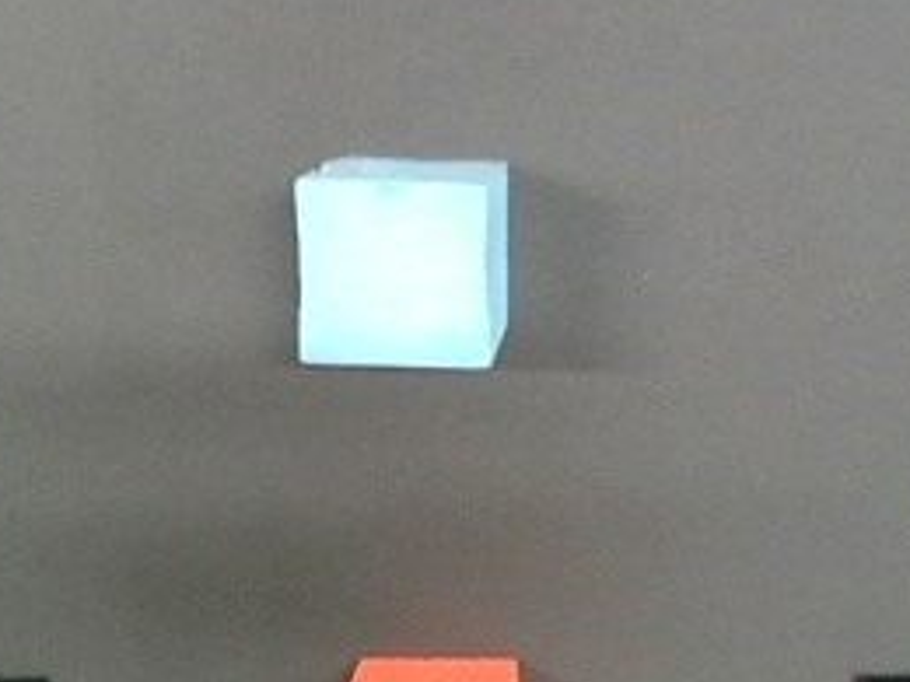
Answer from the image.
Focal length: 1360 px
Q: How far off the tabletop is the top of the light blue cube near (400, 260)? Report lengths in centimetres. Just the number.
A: 6.3
